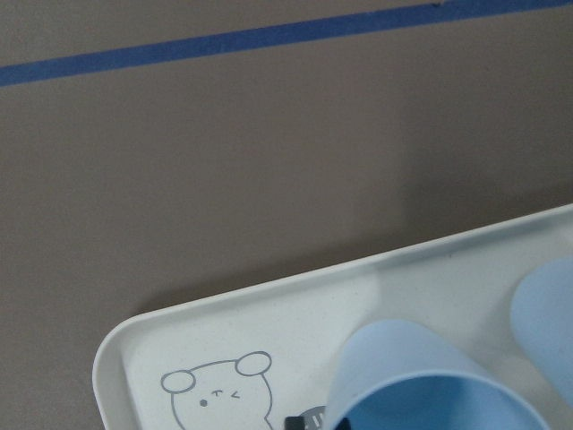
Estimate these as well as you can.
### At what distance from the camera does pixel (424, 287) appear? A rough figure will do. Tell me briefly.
21 cm or so.

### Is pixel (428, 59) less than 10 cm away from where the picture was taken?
No.

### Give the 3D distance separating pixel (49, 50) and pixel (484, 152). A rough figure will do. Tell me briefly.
About 22 cm.

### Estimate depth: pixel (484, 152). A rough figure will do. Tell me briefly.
Around 20 cm.

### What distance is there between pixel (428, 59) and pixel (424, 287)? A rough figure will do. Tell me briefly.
About 11 cm apart.

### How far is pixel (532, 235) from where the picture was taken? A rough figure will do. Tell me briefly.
About 20 cm.

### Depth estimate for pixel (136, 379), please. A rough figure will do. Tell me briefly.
Around 22 cm.

